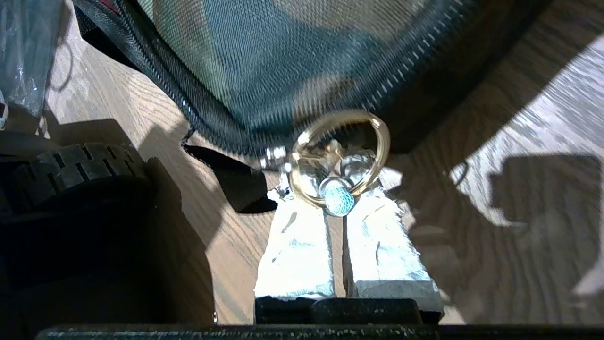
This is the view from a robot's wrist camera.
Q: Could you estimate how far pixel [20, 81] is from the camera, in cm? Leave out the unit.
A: 52.2
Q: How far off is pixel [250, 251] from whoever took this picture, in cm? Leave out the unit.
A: 32.5
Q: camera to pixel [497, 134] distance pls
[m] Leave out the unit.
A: 0.203
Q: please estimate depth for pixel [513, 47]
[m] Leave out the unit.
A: 0.194
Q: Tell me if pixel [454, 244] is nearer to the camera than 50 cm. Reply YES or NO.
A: YES
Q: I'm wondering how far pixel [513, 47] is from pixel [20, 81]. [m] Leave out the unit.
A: 0.712
